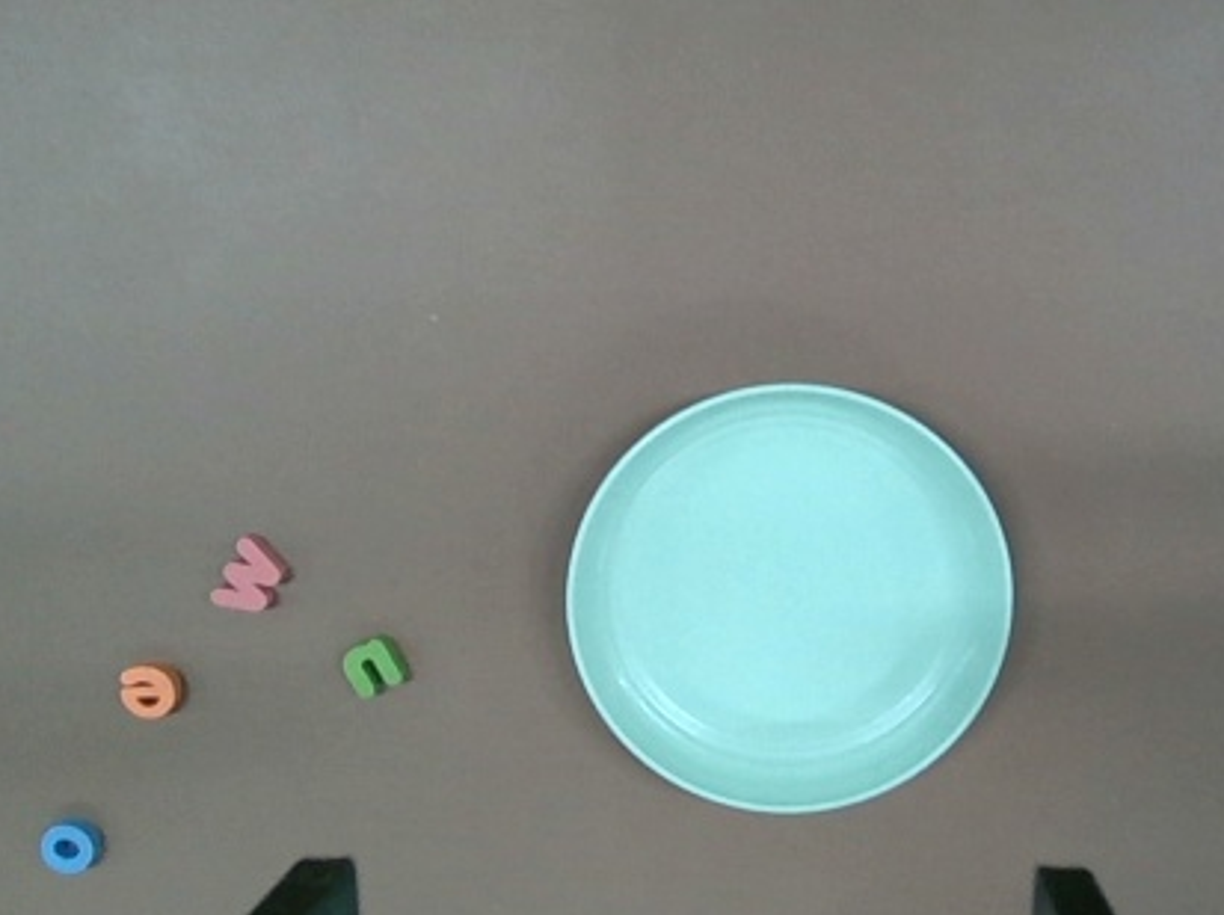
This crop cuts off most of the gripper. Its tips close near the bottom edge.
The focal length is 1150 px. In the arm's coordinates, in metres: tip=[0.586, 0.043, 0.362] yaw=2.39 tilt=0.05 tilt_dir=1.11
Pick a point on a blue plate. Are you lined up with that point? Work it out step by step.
Blue plate: at (789, 567)
Going straight down, the gripper lands at: (738, 478)
Error right in the picture ≈ 0.023 m
Error up in the picture ≈ -0.042 m
Picture right, in the arm's axes = (cos(yaw), sin(yaw)) = (cos(2.39), sin(2.39)) = (-0.731, 0.683)
Picture up, in the arm's axes = (-sin(yaw), cos(yaw)) = (-0.683, -0.731)
Move = error right · picture right + error up · picture up = 0.023 · (-0.731, 0.683) + (-0.042) · (-0.683, -0.731) = (0.012, 0.046) m
Target = tip + move = (0.586, 0.043) + (0.012, 0.046) = (0.598, 0.089) m
Distance to move = √(0.012² + 0.046²) = 0.048 m
Lined up (within 0.02 m)? 0.048 ≥ 0.02, so no
